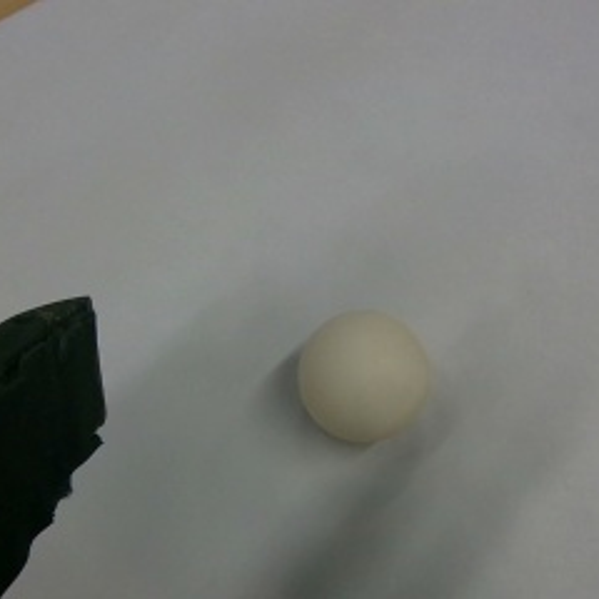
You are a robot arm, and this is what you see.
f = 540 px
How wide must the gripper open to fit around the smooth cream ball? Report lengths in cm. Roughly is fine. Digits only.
4
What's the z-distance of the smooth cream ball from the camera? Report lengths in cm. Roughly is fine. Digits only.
15
